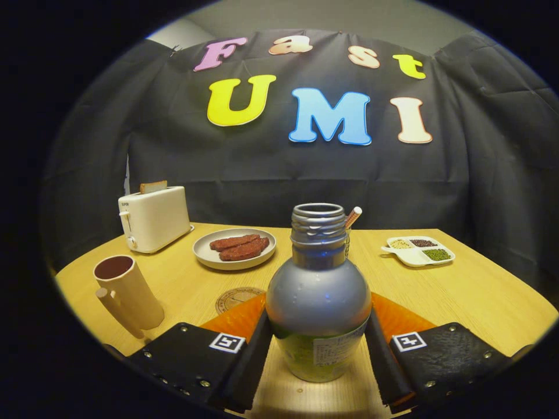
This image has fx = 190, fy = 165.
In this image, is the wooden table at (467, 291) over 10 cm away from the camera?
yep
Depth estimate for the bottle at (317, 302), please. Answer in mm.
I'd say 81 mm.
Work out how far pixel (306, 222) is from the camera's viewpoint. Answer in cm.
Estimated at 8.6 cm.
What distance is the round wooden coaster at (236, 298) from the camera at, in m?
I'd say 0.253 m.
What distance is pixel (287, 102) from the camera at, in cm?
It's roughly 65.3 cm from the lens.
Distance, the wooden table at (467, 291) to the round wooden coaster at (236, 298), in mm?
About 387 mm.
